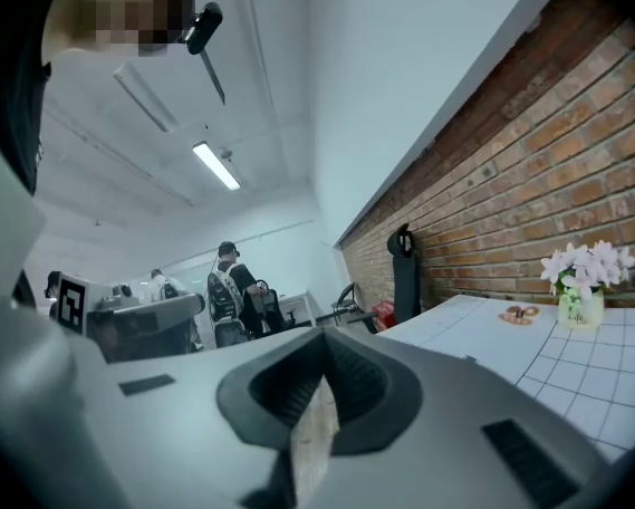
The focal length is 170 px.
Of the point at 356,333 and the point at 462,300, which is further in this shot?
the point at 462,300

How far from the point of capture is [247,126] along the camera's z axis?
1.939 metres

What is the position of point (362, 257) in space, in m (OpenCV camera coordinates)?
(0.588, 0.040, 2.163)

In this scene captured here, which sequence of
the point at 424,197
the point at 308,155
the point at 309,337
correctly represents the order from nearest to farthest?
the point at 309,337
the point at 424,197
the point at 308,155

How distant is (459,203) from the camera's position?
0.556m

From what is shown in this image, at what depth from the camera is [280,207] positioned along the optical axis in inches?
141.26

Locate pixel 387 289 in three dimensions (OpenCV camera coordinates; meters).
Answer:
(0.710, 0.363, 1.612)

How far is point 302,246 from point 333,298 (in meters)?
1.248

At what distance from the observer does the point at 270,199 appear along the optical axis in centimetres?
360.6

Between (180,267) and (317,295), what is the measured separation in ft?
10.802

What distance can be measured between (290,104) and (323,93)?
2.810ft

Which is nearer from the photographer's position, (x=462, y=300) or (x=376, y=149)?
(x=462, y=300)

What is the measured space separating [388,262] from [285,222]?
2624 millimetres

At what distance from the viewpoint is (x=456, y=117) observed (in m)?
0.390

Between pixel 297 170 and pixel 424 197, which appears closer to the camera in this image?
pixel 424 197

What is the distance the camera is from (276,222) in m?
3.548

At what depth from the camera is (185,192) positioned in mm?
2981

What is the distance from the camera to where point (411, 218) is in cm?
92.9

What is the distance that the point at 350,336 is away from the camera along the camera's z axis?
0.302 ft

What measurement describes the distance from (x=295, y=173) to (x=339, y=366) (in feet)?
12.478

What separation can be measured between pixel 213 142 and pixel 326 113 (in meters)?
1.870

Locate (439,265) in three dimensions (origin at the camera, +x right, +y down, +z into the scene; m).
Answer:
(0.661, 0.066, 0.793)

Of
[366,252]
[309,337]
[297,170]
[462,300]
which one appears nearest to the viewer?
[309,337]
